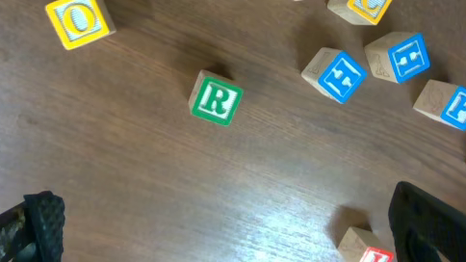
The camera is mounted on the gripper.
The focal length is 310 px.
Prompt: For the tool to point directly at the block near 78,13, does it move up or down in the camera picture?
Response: Up.

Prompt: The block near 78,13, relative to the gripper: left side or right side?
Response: Left.

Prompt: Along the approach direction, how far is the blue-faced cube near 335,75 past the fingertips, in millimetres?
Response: About 147 mm.

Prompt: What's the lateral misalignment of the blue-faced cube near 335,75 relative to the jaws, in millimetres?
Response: Right 89 mm.

